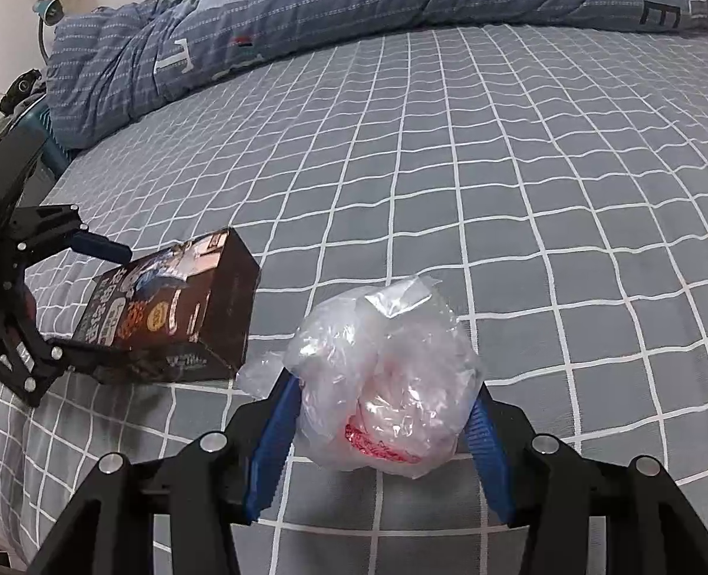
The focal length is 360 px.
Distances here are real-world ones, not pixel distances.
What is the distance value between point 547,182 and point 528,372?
0.158 m

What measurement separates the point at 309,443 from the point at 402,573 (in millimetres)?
89

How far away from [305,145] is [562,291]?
310mm

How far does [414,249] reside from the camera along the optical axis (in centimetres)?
23.5

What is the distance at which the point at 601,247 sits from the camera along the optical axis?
194mm

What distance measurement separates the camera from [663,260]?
0.172m

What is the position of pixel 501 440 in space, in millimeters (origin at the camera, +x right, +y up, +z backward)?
(34, -36, -74)

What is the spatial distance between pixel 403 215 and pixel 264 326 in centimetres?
12.5

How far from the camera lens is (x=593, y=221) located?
20.7cm

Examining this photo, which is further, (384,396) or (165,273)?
(165,273)

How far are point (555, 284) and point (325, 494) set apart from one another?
0.561 feet

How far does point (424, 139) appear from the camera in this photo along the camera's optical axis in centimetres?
32.1

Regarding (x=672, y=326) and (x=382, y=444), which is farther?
(x=672, y=326)

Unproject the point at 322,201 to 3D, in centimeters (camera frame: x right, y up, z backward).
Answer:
(-2.7, 7.3, -30.1)

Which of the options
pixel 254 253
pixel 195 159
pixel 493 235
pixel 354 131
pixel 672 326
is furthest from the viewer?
pixel 195 159

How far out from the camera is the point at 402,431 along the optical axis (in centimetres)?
9.5

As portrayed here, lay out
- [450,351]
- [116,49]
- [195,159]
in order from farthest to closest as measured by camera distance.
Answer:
[116,49], [195,159], [450,351]

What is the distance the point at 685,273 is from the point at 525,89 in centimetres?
29.9

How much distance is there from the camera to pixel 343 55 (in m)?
0.580

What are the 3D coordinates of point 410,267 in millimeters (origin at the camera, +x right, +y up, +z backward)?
(35, 13, -228)

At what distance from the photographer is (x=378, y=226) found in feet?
0.850

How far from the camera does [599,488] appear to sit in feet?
0.186

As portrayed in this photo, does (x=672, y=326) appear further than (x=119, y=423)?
No
